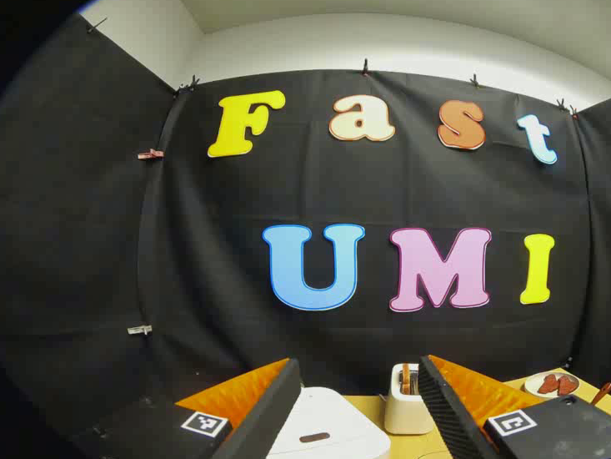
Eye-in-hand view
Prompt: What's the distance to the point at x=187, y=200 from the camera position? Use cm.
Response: 92.2 cm from the camera.

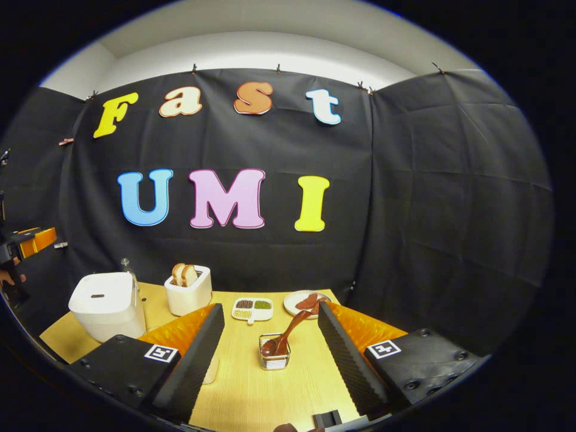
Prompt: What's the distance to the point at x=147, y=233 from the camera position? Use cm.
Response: 78.7 cm from the camera.

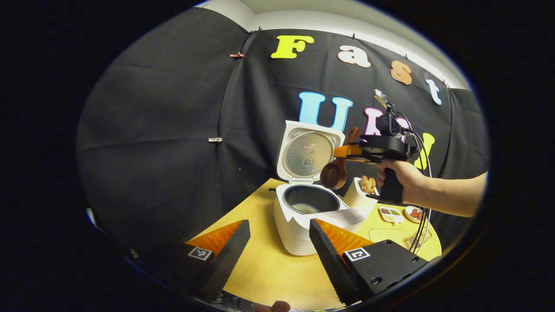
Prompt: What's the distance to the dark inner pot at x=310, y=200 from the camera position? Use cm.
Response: 54.3 cm from the camera.

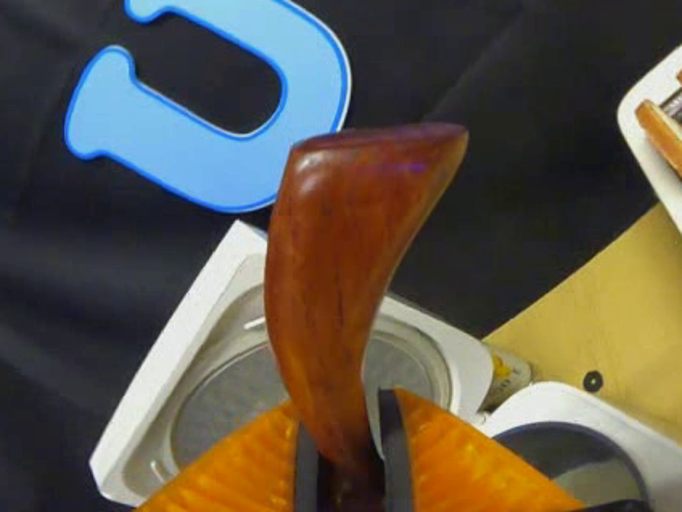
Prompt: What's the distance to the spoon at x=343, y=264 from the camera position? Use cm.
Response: 9.2 cm from the camera.

